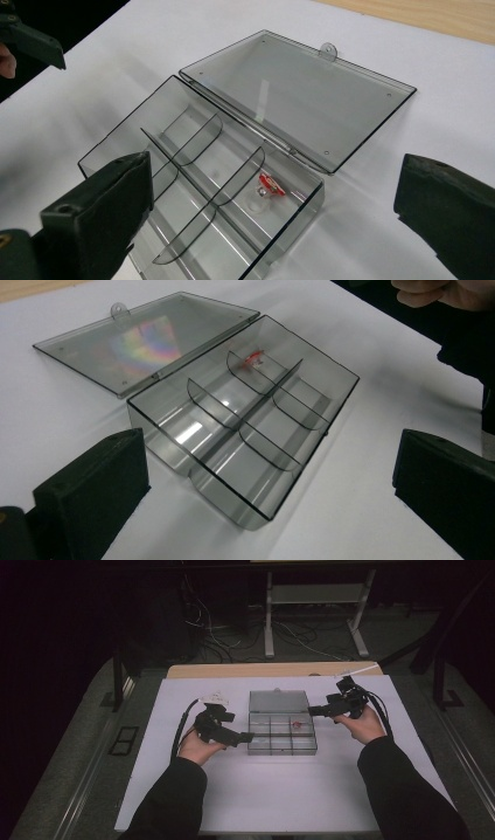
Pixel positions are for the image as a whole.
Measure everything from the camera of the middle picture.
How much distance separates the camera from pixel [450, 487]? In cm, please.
Pixel [450, 487] sits about 7.0 cm away.
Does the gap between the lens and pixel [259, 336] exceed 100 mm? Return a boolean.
True
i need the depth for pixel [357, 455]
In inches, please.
10.3 in from the camera.
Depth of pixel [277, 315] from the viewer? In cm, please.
36.9 cm, roughly.
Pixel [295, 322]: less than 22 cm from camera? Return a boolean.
False
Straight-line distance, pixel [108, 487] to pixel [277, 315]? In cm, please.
I get 35.6 cm.
